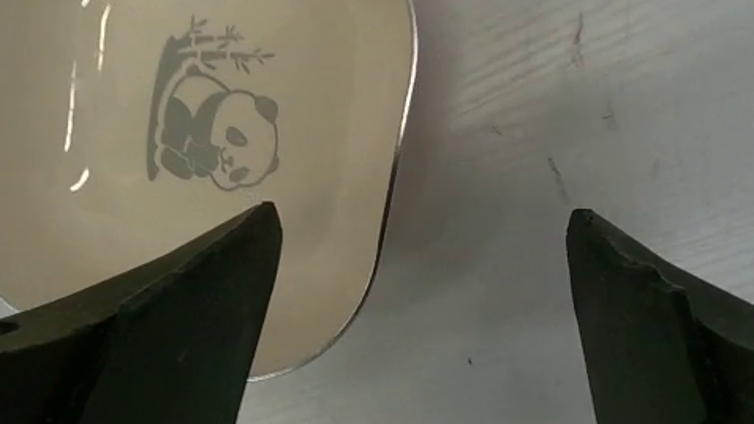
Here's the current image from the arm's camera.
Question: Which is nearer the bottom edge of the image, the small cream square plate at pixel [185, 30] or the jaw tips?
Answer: The jaw tips

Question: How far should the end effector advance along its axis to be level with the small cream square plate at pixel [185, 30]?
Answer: 76mm

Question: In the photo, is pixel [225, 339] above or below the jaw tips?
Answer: Below

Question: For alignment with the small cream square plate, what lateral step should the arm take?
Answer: Left: 80mm

